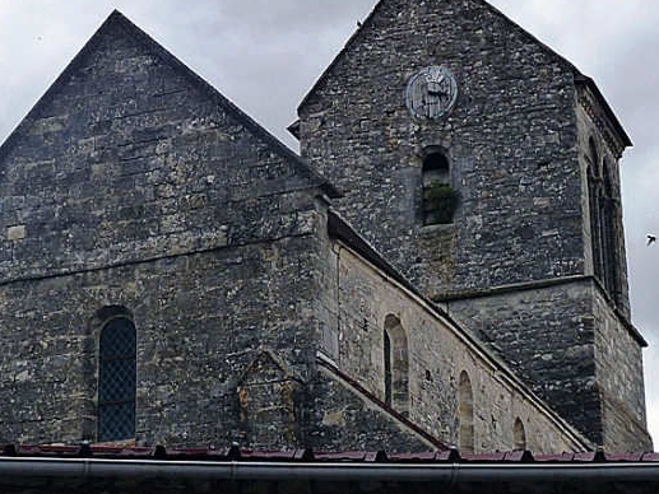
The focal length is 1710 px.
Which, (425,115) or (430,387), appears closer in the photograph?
(430,387)

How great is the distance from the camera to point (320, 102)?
31.1 m

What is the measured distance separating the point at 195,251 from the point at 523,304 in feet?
35.6

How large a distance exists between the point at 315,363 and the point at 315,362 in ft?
0.06

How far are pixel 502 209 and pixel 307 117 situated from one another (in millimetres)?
4105

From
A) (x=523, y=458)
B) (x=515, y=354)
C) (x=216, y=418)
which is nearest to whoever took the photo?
(x=523, y=458)

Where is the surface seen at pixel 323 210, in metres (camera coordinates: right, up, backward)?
(-0.07, 0.40, -18.69)

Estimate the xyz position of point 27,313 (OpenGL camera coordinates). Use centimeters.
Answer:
(-348, -77, -1968)

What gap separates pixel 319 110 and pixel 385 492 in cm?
2107

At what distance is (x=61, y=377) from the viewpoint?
63.2 feet

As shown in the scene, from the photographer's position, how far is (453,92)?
30.3 metres

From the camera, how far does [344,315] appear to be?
19.1m

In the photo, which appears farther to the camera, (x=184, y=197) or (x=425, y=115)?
(x=425, y=115)

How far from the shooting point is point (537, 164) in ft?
96.7

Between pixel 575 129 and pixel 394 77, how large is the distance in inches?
138

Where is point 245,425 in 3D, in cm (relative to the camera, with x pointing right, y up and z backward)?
(-86, -183, -1755)

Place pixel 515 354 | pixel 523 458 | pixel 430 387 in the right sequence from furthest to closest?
pixel 515 354
pixel 430 387
pixel 523 458

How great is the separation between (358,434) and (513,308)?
12.0 metres

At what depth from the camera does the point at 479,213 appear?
29.5 m

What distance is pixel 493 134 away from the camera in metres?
29.8

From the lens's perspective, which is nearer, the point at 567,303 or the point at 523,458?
the point at 523,458

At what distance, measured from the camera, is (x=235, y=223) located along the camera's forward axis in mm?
18965

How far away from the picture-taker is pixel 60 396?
19.2 metres
